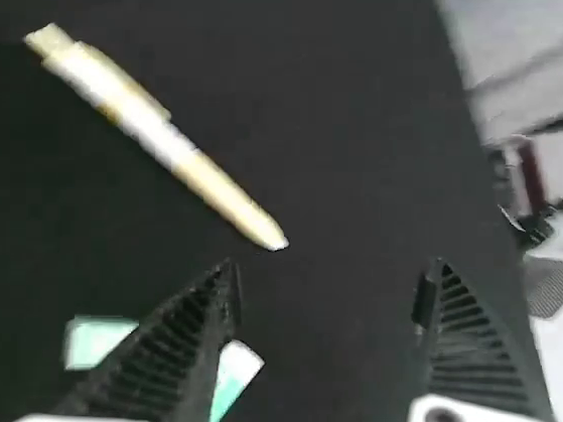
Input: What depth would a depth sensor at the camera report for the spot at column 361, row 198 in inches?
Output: 10.9 inches
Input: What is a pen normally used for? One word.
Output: Writing
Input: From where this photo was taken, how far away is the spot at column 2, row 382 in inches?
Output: 7.1 inches
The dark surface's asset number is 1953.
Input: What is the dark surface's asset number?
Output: 1953
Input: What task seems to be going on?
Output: The gripper seems to be reaching toward objects on a dark surface, perhaps to pick one up.
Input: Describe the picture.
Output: A gripper with dark ribbed fingers is above a black surface holding a yellow and white pen and a pale green and white object.
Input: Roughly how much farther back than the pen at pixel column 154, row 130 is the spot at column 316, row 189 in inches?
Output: 1.7 inches
